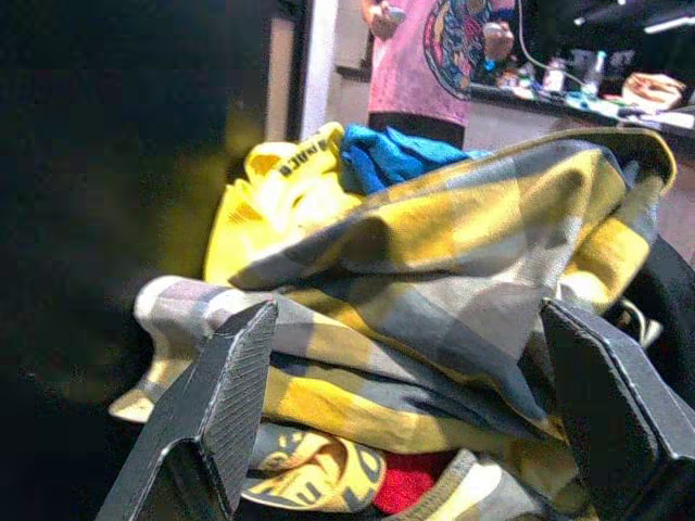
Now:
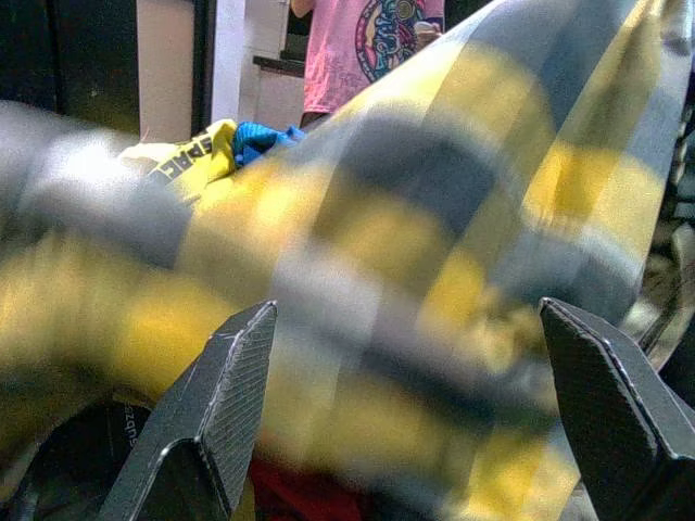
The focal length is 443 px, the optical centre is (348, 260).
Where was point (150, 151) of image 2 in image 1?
[276, 149]
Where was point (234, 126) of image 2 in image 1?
[341, 129]
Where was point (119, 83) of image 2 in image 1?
[257, 94]
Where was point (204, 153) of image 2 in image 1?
[319, 150]
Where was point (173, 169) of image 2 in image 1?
[295, 164]
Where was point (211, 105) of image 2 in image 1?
[303, 112]
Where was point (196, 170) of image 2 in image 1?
[312, 165]
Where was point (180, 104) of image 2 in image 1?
[277, 111]
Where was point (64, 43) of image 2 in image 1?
[229, 66]
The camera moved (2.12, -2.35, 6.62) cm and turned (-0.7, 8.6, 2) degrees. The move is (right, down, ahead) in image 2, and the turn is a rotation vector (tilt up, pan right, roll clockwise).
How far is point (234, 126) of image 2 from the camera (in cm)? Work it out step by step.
Same point in image 1: (341, 129)
Lens distortion: small
Corrected for the turn = (341, 129) rotated by (0.7, -8.6, -2) degrees = (269, 123)
Parallax in x = 269 - 234 = 35 px
Pixels from centre = 269 - 348 = -79 px
Depth = (focal length * move right - pixels from centre * move ahead) / parallax = (443 * 2.12 - (-79) * 6.62) / 35 = (939.16 - (-522.98)) / 35 = 1462.14 / 35 = 41.8 cm
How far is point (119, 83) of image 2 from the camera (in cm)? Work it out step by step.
Same point in image 1: (257, 94)
Lens distortion: small
Corrected for the turn = (257, 94) rotated by (0.7, -8.6, -2) degrees = (178, 85)
Parallax in x = 178 - 119 = 59 px
Pixels from centre = 178 - 348 = -170 px
Depth = (focal length * move right - pixels from centre * move ahead) / parallax = (443 * 2.12 - (-170) * 6.62) / 59 = (939.16 - (-1125.4)) / 59 = 2064.56 / 59 = 35.0 cm
